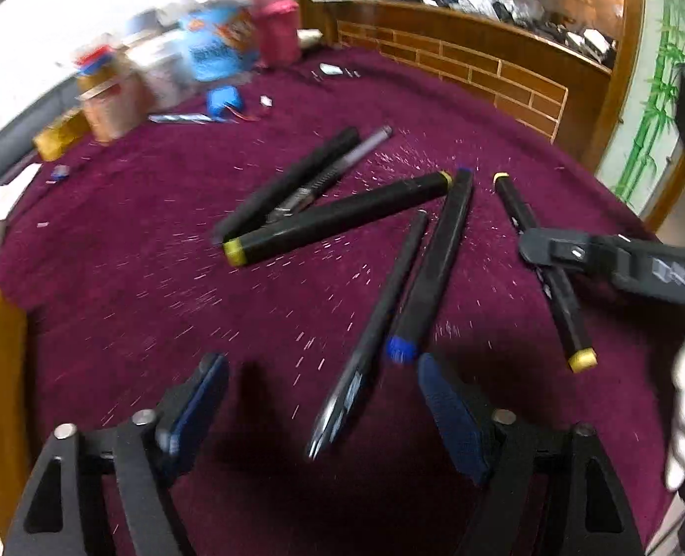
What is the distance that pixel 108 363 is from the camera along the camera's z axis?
0.126 meters

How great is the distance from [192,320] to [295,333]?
0.183ft

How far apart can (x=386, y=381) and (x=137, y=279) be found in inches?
6.15

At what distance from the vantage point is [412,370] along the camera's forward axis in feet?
0.418

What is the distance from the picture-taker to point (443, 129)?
0.254 m

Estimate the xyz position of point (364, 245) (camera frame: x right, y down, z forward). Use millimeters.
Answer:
(12, -18, 171)

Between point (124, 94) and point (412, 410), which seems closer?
point (412, 410)

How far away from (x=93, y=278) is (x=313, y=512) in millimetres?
197

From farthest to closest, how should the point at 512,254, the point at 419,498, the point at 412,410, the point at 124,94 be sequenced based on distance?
the point at 124,94
the point at 512,254
the point at 412,410
the point at 419,498

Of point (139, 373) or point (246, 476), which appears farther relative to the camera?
point (139, 373)

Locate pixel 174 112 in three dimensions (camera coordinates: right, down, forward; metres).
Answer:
(-0.215, -0.216, 0.311)

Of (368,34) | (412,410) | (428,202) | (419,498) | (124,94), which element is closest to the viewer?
(419,498)

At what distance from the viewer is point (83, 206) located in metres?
0.212

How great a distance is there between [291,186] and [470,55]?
0.844m

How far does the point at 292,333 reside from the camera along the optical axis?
140mm

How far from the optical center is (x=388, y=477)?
101 mm

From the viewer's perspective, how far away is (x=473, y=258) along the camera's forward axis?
0.537 ft

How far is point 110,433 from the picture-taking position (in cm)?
5.8

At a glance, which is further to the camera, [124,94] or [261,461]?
[124,94]

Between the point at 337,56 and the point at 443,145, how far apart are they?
277 mm

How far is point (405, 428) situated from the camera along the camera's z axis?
11.3cm

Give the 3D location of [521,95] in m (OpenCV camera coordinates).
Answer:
(0.503, -0.495, 0.622)

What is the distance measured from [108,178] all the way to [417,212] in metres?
0.299
